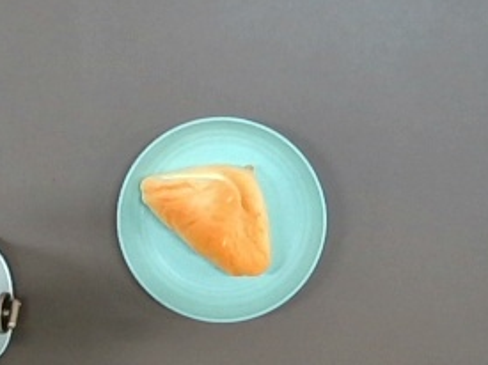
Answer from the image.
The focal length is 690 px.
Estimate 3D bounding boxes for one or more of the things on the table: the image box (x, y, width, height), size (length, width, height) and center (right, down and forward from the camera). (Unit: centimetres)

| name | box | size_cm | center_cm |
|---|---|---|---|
| light green plate | [117, 117, 210, 205] | [19.8, 19.5, 1.9] | [-2.2, 3.7, 66.9] |

